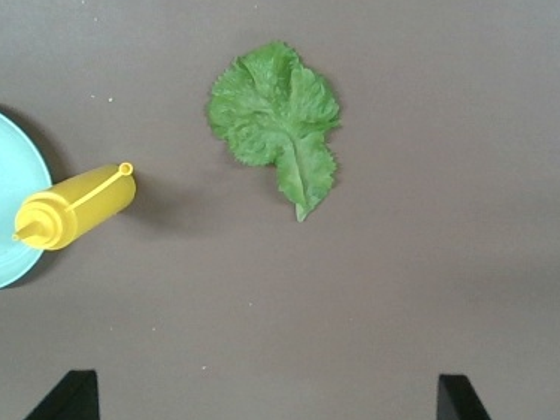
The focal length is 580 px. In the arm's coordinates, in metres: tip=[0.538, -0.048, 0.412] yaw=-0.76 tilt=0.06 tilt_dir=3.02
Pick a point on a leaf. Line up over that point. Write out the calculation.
Leaf: at (277, 121)
Where the gripper would land: (316, 175)
Error right in the picture ~ -0.037 m
Error up in the picture ~ 0.052 m
Picture right, in the arm's axes = (cos(yaw), sin(yaw)) = (cos(-0.76), sin(-0.76)) = (0.725, -0.689)
Picture up, in the arm's axes = (-sin(yaw), cos(yaw)) = (0.689, 0.725)
Move = error right * picture right + error up * picture up = -0.037 * (0.725, -0.689) + 0.052 * (0.689, 0.725) = (0.009, 0.063) m
Goal = tip + move = (0.538, -0.048) + (0.009, 0.063) = (0.547, 0.015) m
Length of the move = sqrt(0.009**2 + 0.063**2) = 0.064 m
Lined up to begin with (within 0.02 m)? 0.064 >= 0.02, so no
